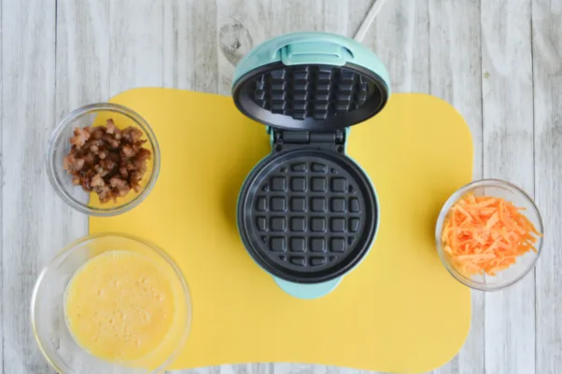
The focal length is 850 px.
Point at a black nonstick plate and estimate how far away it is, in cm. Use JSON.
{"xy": [307, 214], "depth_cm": 69.3}
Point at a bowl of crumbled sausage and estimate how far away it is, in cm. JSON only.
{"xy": [103, 159], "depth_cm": 68.2}
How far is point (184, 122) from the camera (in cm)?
71.9
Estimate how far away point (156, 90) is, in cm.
72.0
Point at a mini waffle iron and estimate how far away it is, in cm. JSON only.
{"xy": [309, 158], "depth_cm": 69.1}
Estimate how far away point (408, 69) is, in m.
0.72
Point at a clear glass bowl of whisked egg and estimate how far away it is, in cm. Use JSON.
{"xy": [92, 316], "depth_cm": 70.2}
